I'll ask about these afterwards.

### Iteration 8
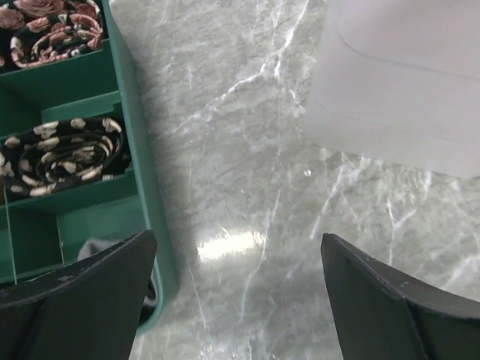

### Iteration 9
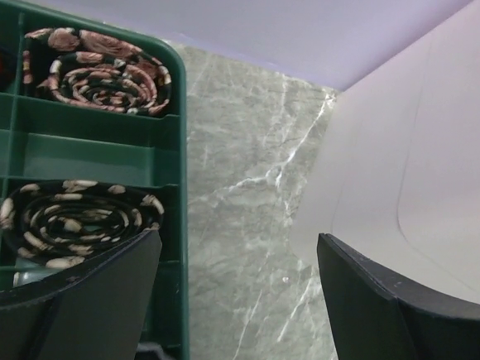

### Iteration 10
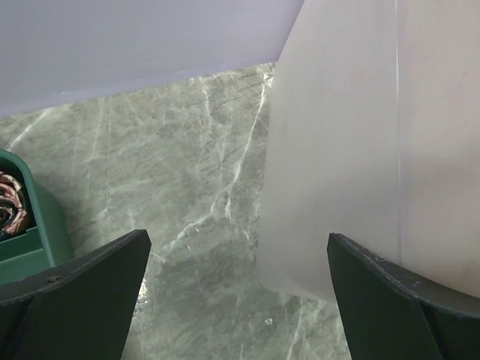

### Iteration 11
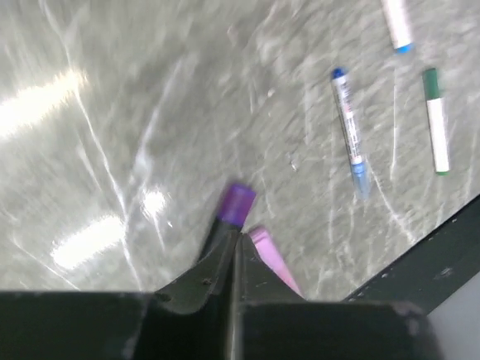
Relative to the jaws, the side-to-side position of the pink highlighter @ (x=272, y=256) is 2.7 cm to the right.
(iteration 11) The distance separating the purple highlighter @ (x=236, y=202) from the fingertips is 13.1 cm.
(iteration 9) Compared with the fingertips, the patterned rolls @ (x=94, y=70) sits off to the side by 12.9 cm to the left.
